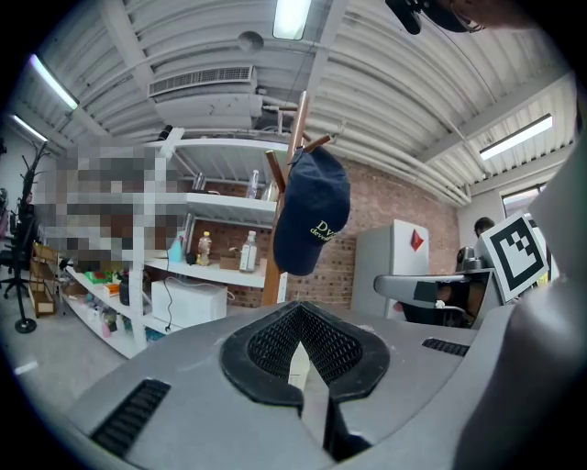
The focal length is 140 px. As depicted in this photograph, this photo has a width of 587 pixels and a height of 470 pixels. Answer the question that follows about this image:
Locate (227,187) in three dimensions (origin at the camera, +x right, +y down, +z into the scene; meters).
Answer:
(-0.723, -0.490, 1.337)

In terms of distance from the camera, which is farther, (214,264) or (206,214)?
(206,214)

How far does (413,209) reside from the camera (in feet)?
5.777

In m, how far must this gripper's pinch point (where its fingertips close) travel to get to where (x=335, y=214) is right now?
0.149

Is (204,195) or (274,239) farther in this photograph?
(204,195)

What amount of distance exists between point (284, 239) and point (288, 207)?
0.194ft

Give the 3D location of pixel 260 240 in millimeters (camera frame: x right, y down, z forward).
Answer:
(-361, 68, 1346)

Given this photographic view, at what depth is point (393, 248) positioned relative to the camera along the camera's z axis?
0.917 meters

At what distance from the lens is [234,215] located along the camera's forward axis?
3.334ft

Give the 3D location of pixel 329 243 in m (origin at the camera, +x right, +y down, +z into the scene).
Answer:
(0.359, 0.104, 1.468)

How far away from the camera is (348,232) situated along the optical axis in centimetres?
152.1

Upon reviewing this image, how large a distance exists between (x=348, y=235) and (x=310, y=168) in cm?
140.8

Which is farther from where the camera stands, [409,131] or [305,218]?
[409,131]

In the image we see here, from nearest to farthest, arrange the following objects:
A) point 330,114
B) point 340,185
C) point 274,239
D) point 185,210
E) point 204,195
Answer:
point 340,185 → point 274,239 → point 204,195 → point 185,210 → point 330,114

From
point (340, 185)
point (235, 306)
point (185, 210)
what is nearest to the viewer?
point (340, 185)

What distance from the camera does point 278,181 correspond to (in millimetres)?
276

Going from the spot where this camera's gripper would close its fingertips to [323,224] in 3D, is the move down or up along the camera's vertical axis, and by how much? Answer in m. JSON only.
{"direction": "up", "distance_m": 0.069}

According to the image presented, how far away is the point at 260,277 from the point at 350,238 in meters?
1.168

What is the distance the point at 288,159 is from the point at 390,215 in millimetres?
1857

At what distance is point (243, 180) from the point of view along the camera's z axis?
51.83 inches

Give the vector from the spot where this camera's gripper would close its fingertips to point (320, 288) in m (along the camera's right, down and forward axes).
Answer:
(0.244, 0.518, 1.272)

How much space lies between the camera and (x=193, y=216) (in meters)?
1.193

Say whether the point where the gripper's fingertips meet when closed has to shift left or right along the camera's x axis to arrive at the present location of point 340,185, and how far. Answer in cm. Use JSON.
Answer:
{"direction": "right", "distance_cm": 6.4}

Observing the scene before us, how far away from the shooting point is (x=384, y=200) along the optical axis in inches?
65.97

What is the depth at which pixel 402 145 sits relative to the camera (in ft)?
5.044

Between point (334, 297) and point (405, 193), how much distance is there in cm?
188.6

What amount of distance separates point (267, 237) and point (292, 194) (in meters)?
1.179
